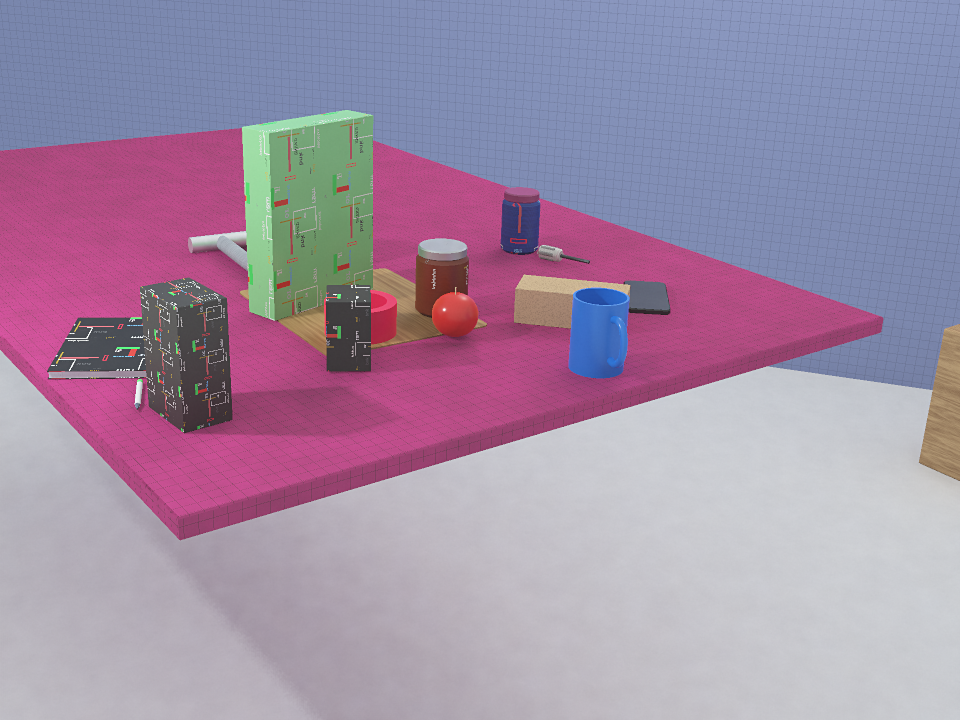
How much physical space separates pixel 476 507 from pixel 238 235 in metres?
1.220

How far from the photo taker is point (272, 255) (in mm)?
1717

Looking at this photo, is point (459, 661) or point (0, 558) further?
point (0, 558)

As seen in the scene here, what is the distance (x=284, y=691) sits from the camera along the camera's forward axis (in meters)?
2.344

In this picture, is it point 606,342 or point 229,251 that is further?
point 229,251

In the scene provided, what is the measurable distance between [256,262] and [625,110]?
2.387 metres

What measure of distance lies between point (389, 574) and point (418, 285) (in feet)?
3.767

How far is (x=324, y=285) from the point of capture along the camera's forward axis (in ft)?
5.958

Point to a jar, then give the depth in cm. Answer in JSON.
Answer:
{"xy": [520, 220], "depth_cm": 209.0}

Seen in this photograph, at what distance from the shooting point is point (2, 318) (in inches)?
68.19

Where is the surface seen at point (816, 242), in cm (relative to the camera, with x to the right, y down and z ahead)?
(108.8, -38.0, 384.7)

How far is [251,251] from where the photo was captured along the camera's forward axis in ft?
5.723

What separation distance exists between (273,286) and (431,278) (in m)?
0.231

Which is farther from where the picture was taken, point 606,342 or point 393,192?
point 393,192

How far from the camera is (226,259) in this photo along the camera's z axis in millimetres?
2034

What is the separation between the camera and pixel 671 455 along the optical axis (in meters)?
3.380

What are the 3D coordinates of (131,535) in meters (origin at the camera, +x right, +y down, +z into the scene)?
(-0.841, 0.424, 2.872)

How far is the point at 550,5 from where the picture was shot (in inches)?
151.40
